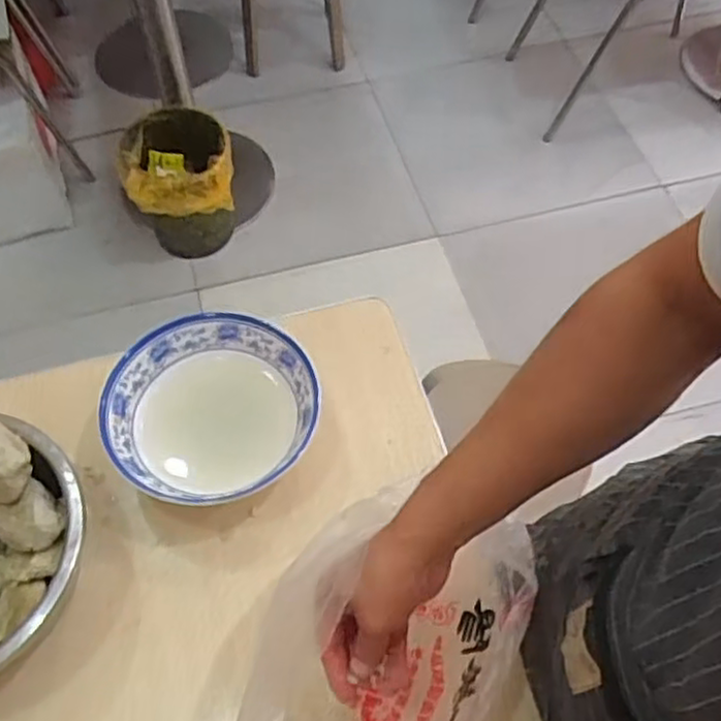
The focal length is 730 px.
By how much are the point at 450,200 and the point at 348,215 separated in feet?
0.91

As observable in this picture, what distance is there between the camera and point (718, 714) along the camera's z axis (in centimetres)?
32.9

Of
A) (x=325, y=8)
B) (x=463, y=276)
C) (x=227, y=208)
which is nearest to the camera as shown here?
(x=227, y=208)

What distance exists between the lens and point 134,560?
25.43 inches

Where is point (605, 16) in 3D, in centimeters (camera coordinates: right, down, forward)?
(72.1, -101.1, 226.4)

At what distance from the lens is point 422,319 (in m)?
1.85

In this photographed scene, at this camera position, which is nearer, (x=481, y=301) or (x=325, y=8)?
(x=481, y=301)

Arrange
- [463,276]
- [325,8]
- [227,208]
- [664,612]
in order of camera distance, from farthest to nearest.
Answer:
[325,8]
[463,276]
[227,208]
[664,612]

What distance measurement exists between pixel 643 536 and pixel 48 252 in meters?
1.62

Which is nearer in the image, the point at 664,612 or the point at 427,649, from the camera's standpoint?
the point at 664,612

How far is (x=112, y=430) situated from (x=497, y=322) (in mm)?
1340

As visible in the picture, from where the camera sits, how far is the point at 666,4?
2.20 metres

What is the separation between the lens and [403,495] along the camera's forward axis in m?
0.53

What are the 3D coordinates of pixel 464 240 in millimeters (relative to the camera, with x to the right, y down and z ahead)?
(256, -296, 1857)

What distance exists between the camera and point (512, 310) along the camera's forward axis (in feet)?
6.17

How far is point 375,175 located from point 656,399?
1.64 meters

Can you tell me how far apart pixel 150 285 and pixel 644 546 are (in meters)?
1.52

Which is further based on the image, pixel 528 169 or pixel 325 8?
pixel 325 8

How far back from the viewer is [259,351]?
0.72 m

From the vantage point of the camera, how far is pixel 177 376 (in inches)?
28.20

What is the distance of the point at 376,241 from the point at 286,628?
142.3 cm

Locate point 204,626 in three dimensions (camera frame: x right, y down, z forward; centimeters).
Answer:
(-13.8, 23.4, 62.3)

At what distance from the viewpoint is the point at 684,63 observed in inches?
88.40
